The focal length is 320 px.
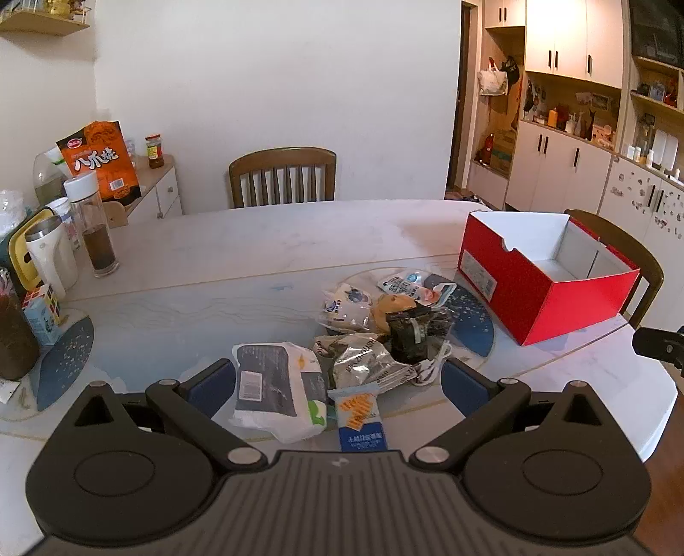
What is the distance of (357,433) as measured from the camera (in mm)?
255

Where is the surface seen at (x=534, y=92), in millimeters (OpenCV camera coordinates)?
(882, -877, 1080)

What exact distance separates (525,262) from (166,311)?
1.594ft

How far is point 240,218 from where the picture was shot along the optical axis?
664 millimetres

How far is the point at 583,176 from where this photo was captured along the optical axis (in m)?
0.980

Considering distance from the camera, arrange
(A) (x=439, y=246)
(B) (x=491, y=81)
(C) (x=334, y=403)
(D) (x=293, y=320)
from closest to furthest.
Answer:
(C) (x=334, y=403), (D) (x=293, y=320), (A) (x=439, y=246), (B) (x=491, y=81)

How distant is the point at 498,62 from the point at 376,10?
911 mm

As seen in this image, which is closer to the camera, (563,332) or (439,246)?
(563,332)

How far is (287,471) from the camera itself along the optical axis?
53 millimetres

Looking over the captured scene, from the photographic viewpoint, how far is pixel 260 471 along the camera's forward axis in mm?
54

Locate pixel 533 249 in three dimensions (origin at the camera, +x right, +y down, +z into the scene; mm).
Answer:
(323, -54, 472)

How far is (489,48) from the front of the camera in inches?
45.62

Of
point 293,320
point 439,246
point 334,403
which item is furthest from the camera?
point 439,246

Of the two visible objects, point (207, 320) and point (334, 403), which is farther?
point (207, 320)

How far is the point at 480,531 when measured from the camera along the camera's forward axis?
35 millimetres

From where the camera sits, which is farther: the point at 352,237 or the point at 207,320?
the point at 352,237

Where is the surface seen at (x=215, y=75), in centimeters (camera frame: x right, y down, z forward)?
(-38.4, -61.3, 73.8)

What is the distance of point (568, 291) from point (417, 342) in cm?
19.2

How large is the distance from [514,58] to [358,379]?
1687 millimetres

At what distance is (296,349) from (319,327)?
7.7 centimetres

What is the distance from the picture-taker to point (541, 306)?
305mm

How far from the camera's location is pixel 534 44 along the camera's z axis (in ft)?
3.020

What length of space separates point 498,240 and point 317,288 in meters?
0.258
